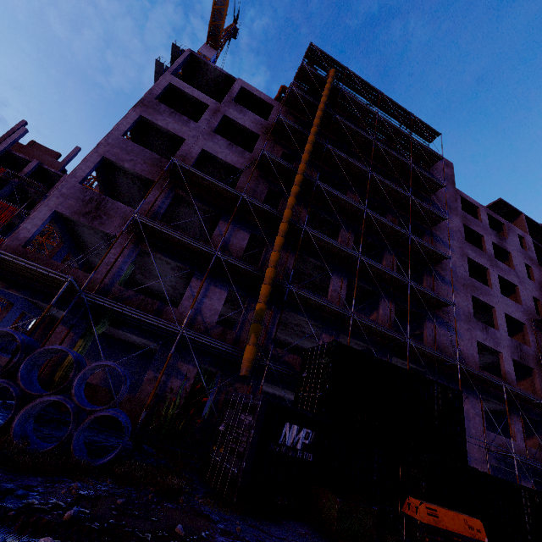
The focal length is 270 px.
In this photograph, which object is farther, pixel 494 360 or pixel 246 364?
pixel 494 360

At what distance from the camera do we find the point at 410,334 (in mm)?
20812

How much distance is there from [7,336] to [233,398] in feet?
21.6

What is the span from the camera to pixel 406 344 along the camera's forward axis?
54.0 feet

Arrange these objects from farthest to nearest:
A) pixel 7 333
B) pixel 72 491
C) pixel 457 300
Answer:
pixel 457 300 > pixel 7 333 > pixel 72 491

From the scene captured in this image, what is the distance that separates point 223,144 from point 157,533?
18823 millimetres

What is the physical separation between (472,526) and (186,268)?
45.6ft

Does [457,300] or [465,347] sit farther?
[457,300]

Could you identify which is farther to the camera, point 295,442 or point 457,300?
point 457,300

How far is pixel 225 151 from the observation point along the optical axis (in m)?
18.1

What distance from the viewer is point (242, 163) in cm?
1827

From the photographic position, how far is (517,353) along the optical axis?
874 inches

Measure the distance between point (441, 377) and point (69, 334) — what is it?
2126cm

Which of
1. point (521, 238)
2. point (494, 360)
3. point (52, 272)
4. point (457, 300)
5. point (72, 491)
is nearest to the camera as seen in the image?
point (72, 491)

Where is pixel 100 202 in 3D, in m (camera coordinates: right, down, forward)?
(-8.52, -3.40, 13.52)

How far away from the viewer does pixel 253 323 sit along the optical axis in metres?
11.1

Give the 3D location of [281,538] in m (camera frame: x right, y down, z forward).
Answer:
(0.23, 5.70, 5.78)

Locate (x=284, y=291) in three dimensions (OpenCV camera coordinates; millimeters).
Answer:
(762, 1132, 14781)

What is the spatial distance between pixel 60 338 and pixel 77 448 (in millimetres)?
5844

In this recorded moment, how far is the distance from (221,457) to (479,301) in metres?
24.8

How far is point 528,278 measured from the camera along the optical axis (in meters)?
27.6

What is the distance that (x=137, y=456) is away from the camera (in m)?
7.73

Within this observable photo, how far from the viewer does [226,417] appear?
28.7 feet
